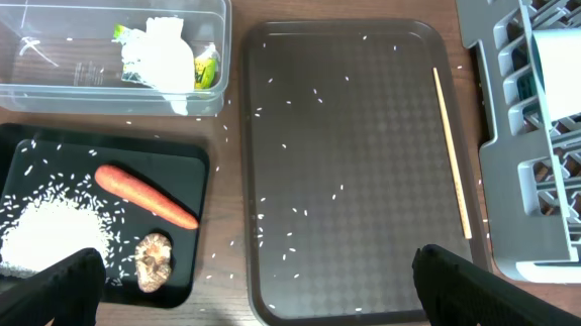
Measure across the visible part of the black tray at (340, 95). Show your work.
Actual span ≈ 30.3 cm
Edges: (244, 177), (470, 167)
Span in pixels = √((470 - 244)² + (177 - 167)²) = 226 px
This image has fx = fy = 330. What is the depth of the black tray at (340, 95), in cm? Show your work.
Distance = focal length · actual span / span in pixels = 330 · 30.3 / 226 = 44.2 cm
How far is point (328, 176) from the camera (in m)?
0.430
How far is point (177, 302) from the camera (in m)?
0.385
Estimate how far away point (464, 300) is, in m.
0.073
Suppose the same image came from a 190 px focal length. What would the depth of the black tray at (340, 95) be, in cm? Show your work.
Distance = focal length · actual span / span in pixels = 190 · 30.3 / 226 = 25.5 cm
